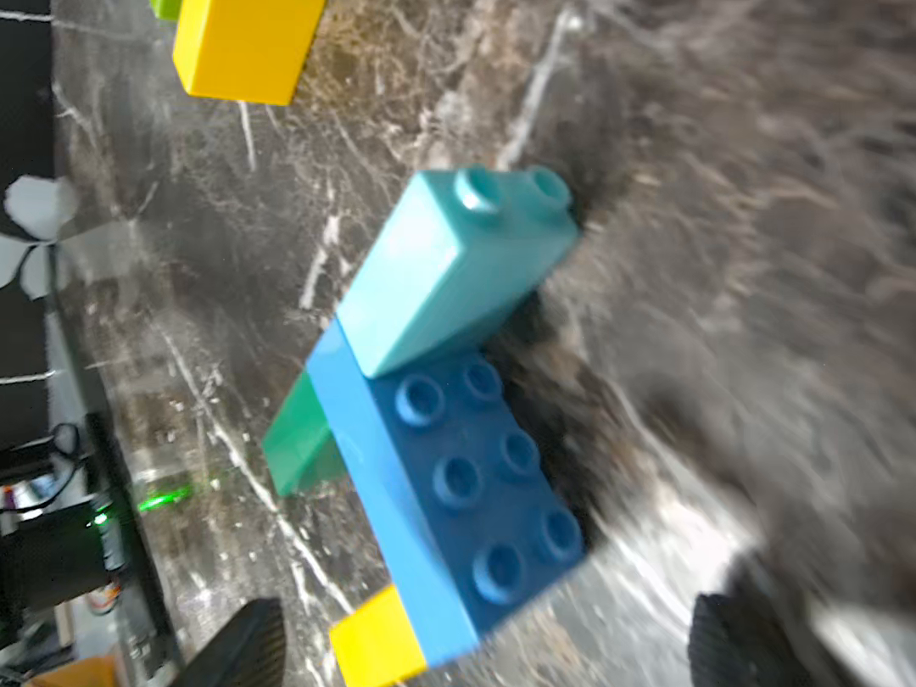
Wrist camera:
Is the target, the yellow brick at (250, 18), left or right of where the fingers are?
From what I can see, left.

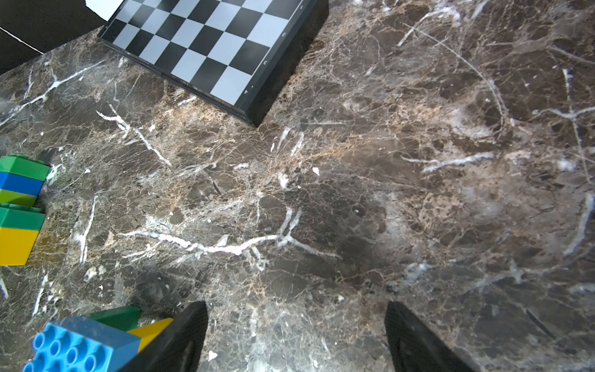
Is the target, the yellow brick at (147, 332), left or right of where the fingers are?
From what I can see, left.

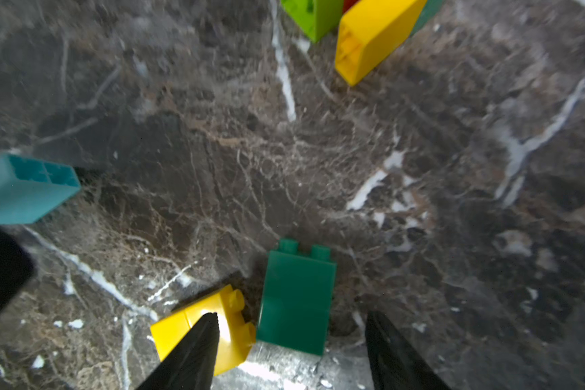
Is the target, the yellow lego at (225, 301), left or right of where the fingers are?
From what I can see, left.

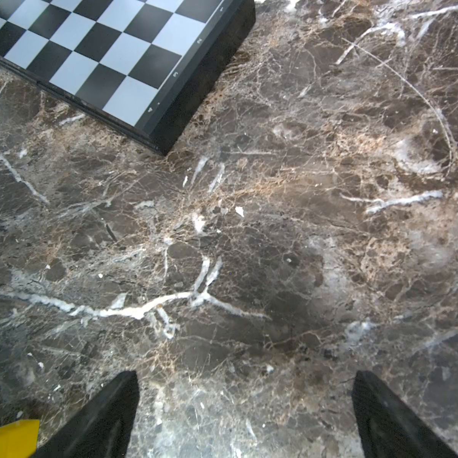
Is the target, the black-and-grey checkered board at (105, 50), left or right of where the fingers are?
From what I can see, left.

